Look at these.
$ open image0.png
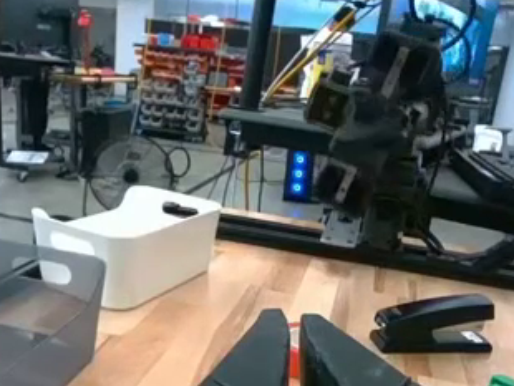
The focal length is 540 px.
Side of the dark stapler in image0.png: right.
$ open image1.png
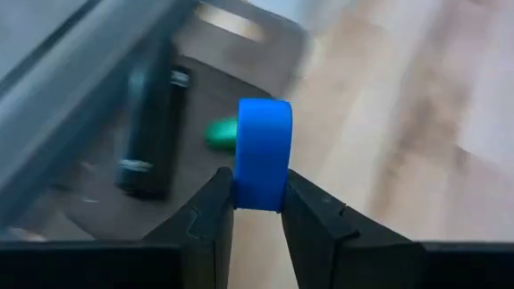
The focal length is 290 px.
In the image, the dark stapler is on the left.
